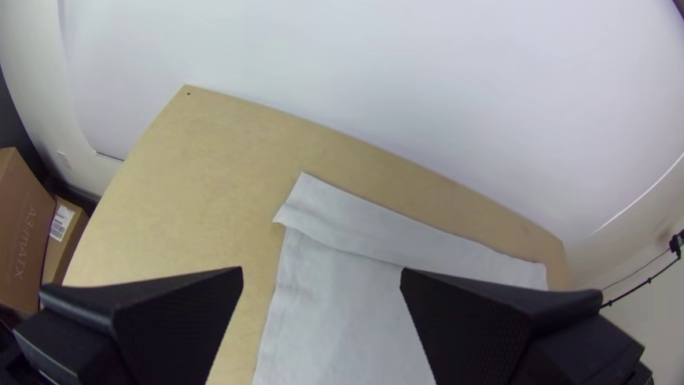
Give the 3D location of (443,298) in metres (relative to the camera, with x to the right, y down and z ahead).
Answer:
(0.032, 0.032, 0.075)

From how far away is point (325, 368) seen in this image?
0.925 ft

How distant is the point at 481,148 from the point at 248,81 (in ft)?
1.619

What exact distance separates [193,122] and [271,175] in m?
0.175

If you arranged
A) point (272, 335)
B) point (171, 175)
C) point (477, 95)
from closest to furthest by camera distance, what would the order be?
point (272, 335)
point (171, 175)
point (477, 95)

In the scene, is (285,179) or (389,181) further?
(389,181)

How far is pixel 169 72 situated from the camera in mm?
422

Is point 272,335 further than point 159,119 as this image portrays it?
No

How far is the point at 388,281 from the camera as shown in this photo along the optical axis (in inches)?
15.23

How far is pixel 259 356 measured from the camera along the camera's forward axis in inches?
10.33

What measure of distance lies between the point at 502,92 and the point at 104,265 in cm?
68.5

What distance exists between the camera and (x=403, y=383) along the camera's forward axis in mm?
303

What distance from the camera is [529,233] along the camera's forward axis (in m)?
0.650

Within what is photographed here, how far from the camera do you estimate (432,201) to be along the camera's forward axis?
0.528 meters

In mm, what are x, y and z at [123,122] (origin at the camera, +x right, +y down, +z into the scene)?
(-560, -192, 520)

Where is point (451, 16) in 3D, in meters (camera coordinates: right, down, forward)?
(0.173, -0.272, 0.329)

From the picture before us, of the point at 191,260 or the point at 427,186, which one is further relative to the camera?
the point at 427,186

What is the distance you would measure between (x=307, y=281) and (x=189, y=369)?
0.292 metres

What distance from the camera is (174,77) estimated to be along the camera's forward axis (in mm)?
432

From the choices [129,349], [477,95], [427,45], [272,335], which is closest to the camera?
[129,349]

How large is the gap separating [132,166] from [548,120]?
0.776 metres

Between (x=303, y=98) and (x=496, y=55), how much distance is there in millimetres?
359

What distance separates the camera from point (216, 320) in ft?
0.253
